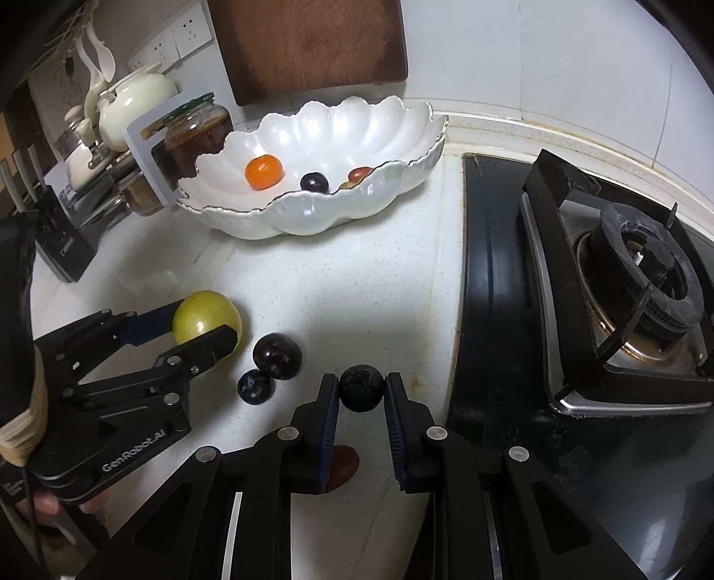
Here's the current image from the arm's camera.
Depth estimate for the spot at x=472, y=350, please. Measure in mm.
149

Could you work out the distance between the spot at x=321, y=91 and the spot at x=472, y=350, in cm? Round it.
40

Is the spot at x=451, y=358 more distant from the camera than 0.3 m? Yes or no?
No.

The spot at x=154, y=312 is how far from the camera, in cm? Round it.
14

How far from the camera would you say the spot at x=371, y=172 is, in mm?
154

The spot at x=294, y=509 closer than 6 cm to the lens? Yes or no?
No.

